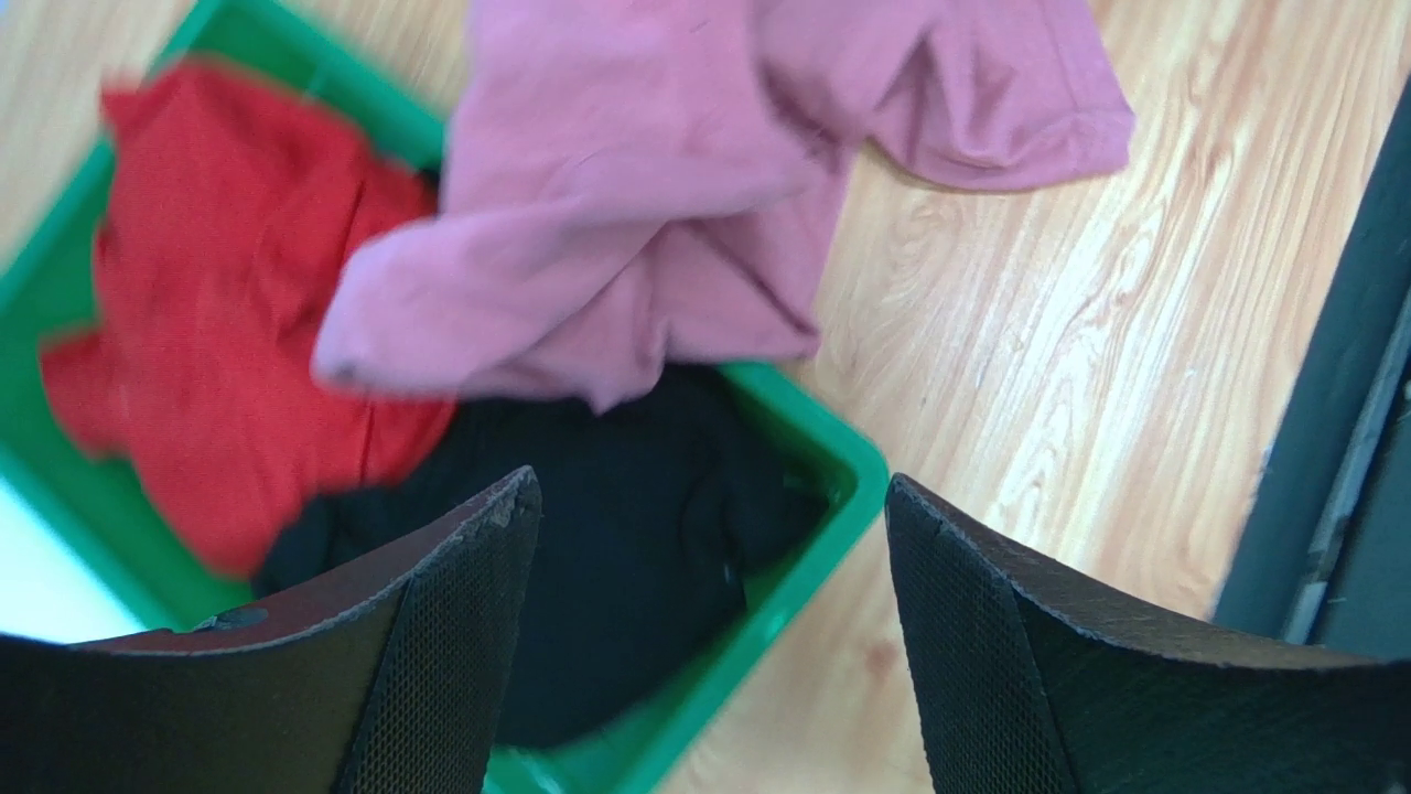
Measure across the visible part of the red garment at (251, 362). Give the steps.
Physical size ~ 21.4 cm
Edges: (204, 562), (313, 105)
Size in pixels = sqrt((313 - 204)**2 + (562 - 105)**2) = 470 px
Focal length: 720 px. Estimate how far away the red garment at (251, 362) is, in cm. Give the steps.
Depth = focal length * physical size / size in pixels = 720 * 21.4 / 470 = 32.8 cm
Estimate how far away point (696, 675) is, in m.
0.294
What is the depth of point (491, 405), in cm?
30.3
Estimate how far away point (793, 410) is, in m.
0.262
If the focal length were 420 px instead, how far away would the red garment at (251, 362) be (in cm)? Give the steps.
Depth = focal length * physical size / size in pixels = 420 * 21.4 / 470 = 19.1 cm
